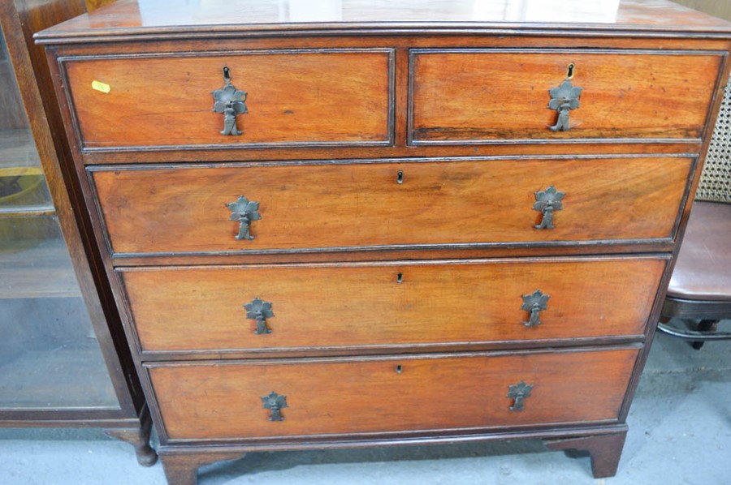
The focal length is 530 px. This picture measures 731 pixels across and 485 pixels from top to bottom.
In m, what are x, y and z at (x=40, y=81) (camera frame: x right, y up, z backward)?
(-0.71, 0.35, -1.15)

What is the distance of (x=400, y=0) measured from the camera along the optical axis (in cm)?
121

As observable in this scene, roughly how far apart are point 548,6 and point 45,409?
173 cm

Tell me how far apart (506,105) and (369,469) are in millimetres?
1172

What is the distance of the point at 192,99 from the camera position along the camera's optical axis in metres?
1.03

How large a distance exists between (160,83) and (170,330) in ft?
1.95

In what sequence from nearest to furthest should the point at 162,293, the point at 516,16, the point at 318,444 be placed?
the point at 516,16 < the point at 162,293 < the point at 318,444

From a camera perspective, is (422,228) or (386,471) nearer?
(422,228)

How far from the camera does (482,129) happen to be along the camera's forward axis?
1076 mm

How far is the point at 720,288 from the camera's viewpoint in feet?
4.55

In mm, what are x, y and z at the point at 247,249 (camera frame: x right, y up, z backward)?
(-266, -16, -1188)

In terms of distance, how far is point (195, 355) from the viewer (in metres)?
1.32

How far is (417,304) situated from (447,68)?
55 centimetres

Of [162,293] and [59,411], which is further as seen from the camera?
[59,411]

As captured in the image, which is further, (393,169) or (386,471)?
(386,471)

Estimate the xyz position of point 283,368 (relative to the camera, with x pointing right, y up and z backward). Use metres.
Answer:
(-0.21, -0.33, -1.36)

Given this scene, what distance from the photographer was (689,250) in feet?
4.97

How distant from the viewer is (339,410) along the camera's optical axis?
1444 millimetres

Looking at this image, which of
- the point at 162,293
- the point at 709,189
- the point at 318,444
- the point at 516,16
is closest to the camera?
the point at 516,16

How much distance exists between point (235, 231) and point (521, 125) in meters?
0.65

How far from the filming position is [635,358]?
139 centimetres

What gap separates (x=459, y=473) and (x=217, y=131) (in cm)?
124

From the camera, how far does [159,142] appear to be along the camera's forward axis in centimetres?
107
